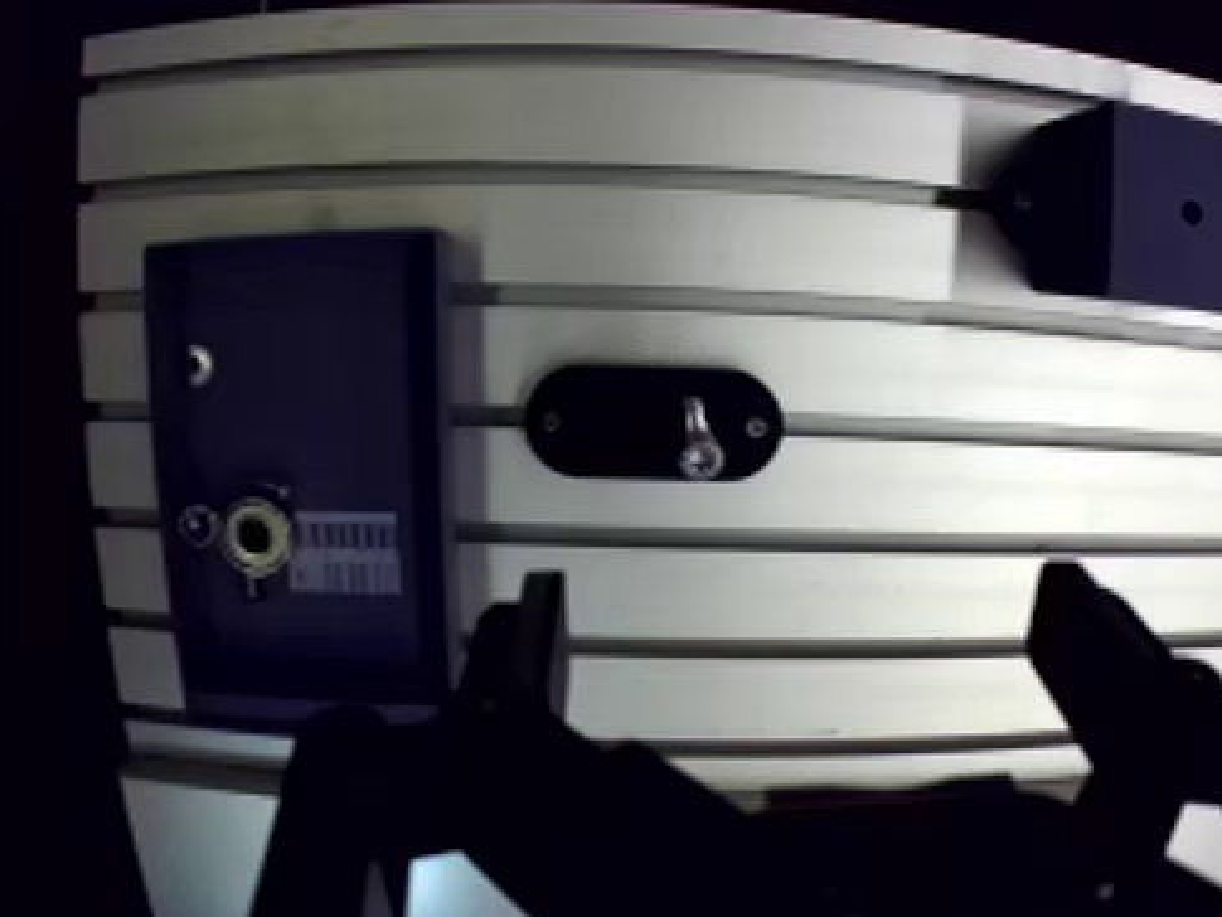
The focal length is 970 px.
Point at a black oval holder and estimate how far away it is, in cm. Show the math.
Location: (595, 421)
Edges: (522, 419), (784, 426)
Size in pixels = sqrt((784 - 522)^2 + (426 - 419)^2) = 262 px
Physical size: about 10.6 cm
Distance from the camera = focal length * physical size / size in pixels = 970 * 10.6 / 262 = 39.2 cm
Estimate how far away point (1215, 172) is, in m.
0.310
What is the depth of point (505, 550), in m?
0.412
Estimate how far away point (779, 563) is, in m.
0.414
